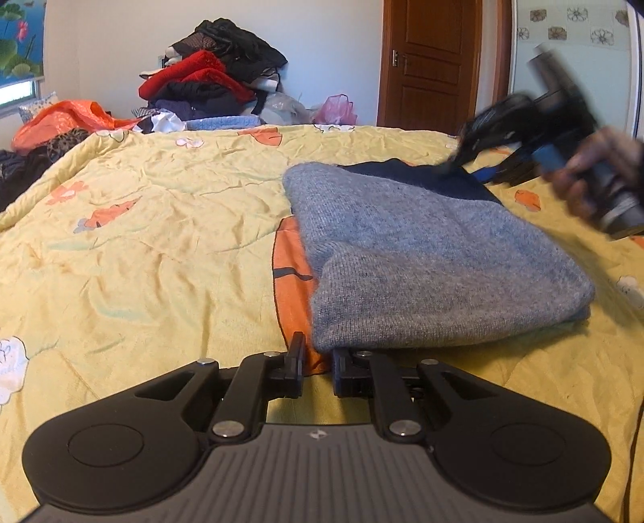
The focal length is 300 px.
| camera depth of the yellow quilt at (161, 225) | 26.6 cm |
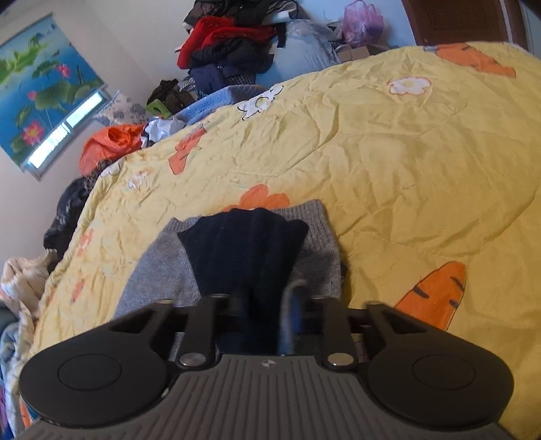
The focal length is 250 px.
| camera depth of the spot at pixel (214, 324) | 7.4 cm |
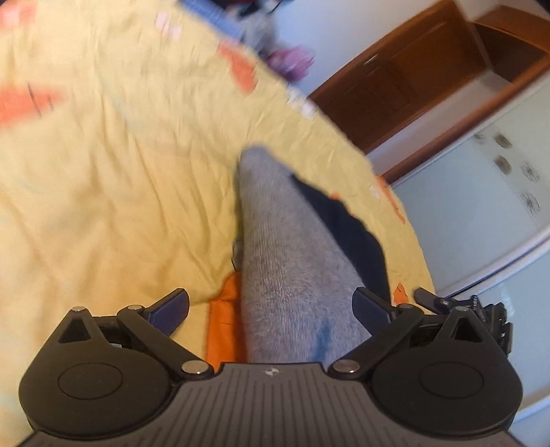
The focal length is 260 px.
| camera depth of the spot at pixel (402, 62) | 180.2 cm |
